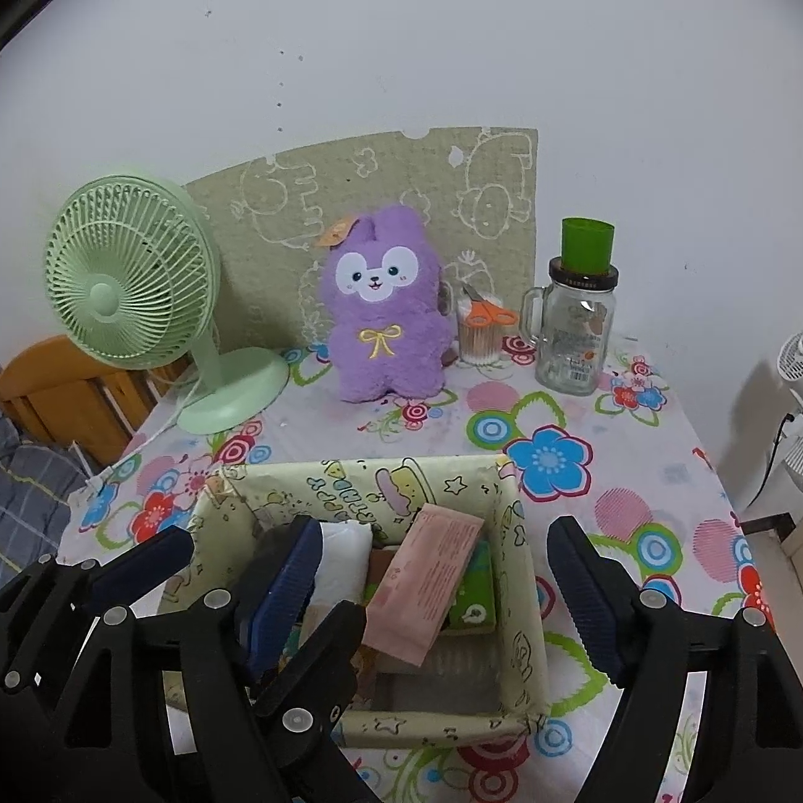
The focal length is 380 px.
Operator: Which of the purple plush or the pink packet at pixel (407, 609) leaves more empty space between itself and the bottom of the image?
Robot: the purple plush
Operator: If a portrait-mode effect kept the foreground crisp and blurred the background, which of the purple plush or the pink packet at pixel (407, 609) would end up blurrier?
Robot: the purple plush
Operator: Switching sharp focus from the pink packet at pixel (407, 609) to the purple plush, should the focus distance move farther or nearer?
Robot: farther
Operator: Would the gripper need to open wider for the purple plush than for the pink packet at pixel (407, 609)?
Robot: yes
